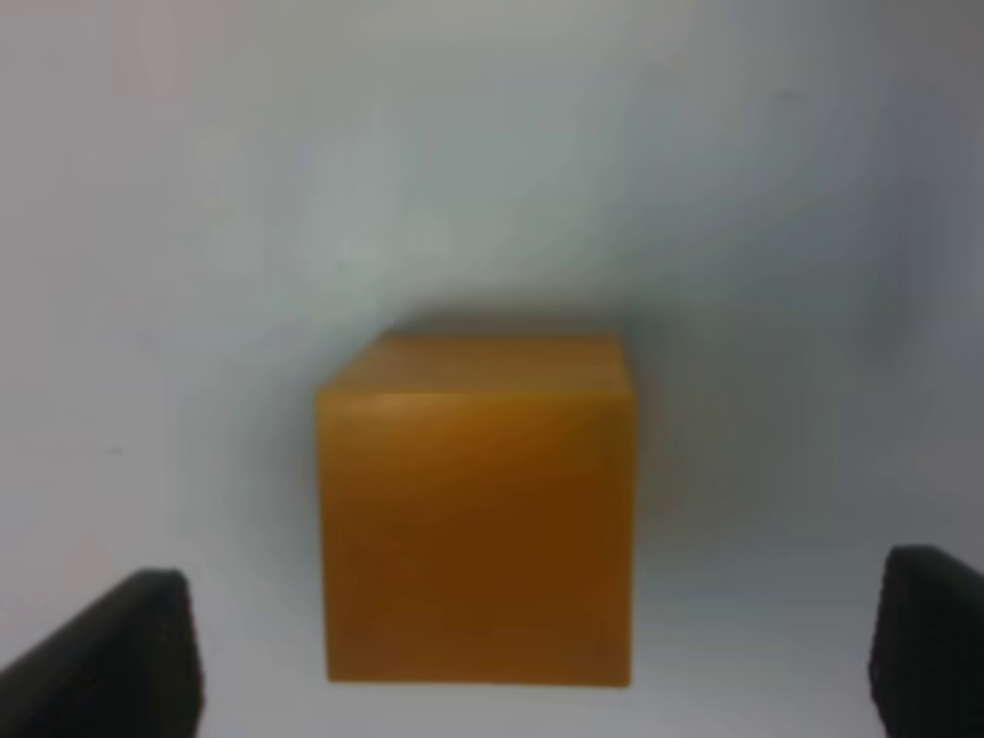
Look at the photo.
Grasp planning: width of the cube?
I'd say 4.0 cm.
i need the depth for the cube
About 11.8 cm from the camera.
